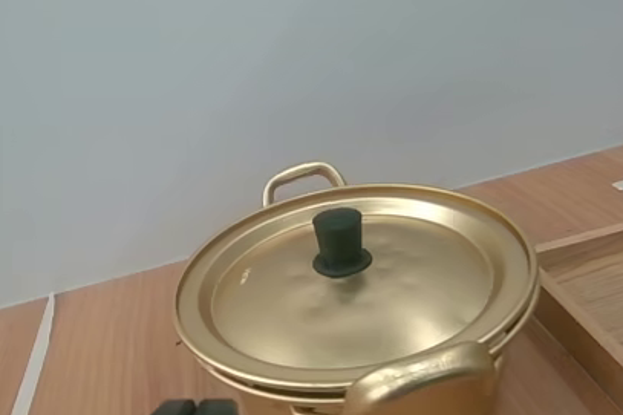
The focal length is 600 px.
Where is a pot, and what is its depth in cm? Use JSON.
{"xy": [357, 311], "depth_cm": 25.8}
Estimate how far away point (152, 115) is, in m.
0.440
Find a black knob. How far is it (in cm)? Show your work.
Location: (343, 258)
Edge pixels: (329, 211), (345, 274)
Size in pixels = sqrt((345 - 329)^2 + (274 - 211)^2) = 65 px
Physical size: about 3.1 cm
Depth = focal length * physical size / size in pixels = 600 * 3.1 / 65 = 28.6 cm
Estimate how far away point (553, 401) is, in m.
0.290
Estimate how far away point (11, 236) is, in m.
0.476
